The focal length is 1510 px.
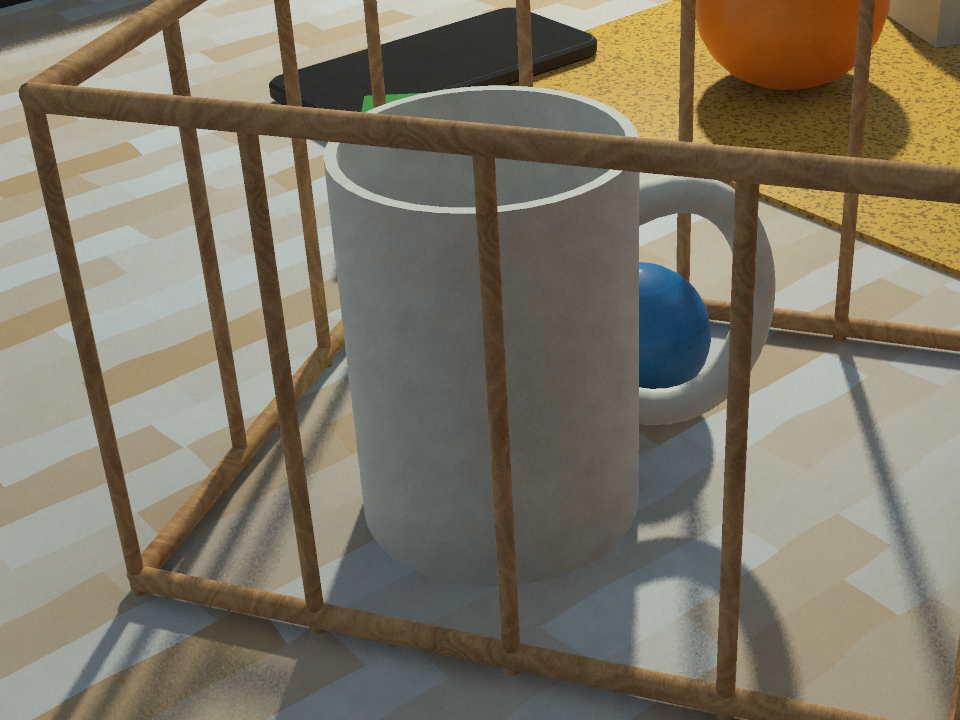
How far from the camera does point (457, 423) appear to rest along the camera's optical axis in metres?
0.364

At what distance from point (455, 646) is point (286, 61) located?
0.578 ft

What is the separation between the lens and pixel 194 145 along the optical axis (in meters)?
0.387

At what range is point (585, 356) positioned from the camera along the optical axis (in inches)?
14.26

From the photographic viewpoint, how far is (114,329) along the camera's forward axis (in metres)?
0.515

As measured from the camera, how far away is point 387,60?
692mm

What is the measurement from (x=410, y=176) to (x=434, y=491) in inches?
3.37

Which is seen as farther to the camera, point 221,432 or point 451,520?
point 221,432

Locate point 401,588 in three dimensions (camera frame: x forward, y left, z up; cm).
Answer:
(39.1, 2.0, -5.9)

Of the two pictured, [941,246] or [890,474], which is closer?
[890,474]

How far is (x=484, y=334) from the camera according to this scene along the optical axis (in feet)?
1.028

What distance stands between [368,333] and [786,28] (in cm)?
31.7

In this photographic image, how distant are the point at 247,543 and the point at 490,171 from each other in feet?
0.522

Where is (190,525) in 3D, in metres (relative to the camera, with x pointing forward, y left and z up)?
(0.410, 0.078, -0.045)

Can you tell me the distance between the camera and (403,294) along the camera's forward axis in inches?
13.80

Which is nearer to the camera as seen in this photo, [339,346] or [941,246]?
[339,346]

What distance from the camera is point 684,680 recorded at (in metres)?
0.346
